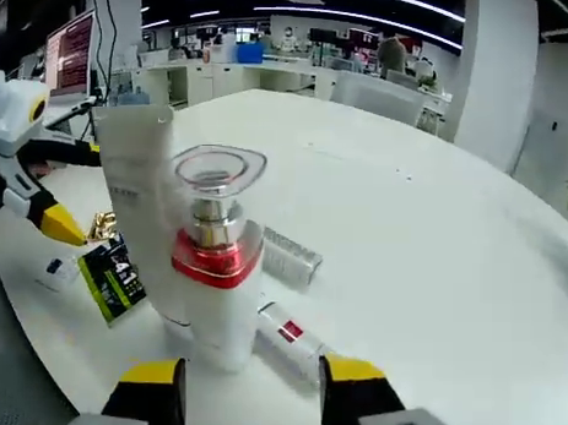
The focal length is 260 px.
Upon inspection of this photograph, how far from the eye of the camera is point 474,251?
0.334m

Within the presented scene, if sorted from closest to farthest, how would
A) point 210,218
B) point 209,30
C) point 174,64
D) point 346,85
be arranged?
point 210,218 → point 346,85 → point 174,64 → point 209,30

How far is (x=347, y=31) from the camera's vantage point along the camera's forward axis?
3.687 m

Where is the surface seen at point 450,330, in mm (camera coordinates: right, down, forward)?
(190, 121, 220)

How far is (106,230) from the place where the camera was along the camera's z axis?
0.283 metres

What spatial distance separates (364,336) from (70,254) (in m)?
0.354

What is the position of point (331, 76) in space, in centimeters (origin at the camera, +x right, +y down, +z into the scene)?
(45.0, -121.6, 205.3)

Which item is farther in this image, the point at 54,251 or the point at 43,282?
the point at 54,251

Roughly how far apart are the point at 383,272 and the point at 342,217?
0.103 m

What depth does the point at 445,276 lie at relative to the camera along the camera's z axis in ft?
0.932

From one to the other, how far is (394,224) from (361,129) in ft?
1.525

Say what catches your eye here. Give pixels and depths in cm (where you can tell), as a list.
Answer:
- clear plastic cap (220, 168)
- tall white squeeze tube (136, 181): 10.6 cm
- round white worktop (441, 268): 29.4 cm
- clear ribbed jar (290, 256)

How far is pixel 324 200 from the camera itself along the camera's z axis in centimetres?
38.4

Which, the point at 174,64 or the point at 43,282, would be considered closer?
the point at 43,282

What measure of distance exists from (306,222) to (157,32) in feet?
18.777

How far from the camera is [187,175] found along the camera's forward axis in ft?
0.295

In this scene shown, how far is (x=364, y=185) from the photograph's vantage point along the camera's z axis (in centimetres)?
43.7

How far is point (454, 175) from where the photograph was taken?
57.2 centimetres
